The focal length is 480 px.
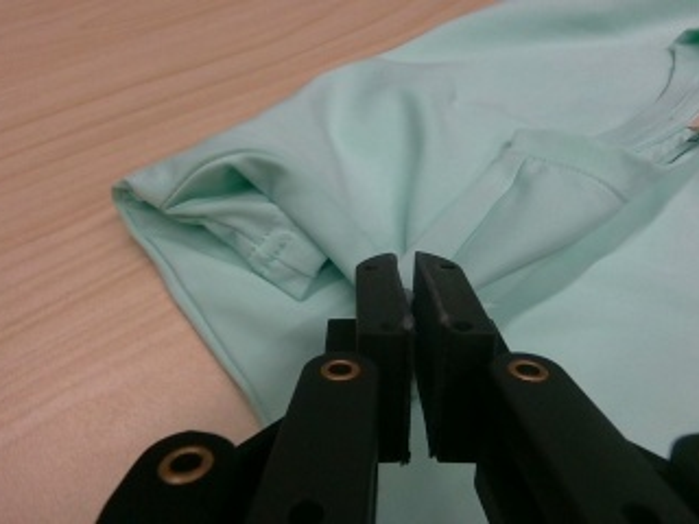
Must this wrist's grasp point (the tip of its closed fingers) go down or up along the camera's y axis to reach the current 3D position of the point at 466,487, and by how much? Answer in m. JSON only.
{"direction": "down", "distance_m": 0.036}

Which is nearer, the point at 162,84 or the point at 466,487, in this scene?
the point at 466,487

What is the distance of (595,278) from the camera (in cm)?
12.9

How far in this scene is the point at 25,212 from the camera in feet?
0.484

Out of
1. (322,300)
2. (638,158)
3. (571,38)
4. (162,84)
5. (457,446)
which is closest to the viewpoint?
(457,446)

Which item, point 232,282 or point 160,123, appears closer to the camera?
point 232,282

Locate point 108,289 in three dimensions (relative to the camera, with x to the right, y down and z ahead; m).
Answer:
(-0.067, 0.008, 0.134)

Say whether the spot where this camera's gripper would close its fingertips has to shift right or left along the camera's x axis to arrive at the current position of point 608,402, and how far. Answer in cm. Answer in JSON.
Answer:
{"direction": "right", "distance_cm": 4.4}

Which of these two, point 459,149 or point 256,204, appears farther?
point 459,149

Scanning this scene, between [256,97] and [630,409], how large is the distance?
160 mm

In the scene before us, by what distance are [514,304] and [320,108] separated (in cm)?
9.1

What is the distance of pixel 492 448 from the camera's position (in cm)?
7.0

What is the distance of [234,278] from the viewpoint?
0.379 ft

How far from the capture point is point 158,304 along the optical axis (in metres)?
0.127

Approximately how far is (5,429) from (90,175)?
0.082 m

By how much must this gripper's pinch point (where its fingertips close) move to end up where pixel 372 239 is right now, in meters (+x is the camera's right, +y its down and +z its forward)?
(-0.007, -0.013, 0.008)

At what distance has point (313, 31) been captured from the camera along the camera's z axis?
8.35 inches

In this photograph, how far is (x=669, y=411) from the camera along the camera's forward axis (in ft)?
0.331

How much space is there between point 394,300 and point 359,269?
0.012 meters

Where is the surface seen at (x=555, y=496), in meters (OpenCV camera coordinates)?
(0.022, 0.025, 0.050)

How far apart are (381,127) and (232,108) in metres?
0.059

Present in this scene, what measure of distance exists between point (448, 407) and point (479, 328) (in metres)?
0.014

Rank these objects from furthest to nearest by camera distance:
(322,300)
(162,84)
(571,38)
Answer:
(571,38), (162,84), (322,300)

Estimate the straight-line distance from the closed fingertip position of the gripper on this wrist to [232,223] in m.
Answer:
0.045

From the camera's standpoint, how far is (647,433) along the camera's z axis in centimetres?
9.7

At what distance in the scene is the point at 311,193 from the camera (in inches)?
4.78

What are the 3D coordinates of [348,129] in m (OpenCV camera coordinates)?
(0.000, -0.044, 0.158)
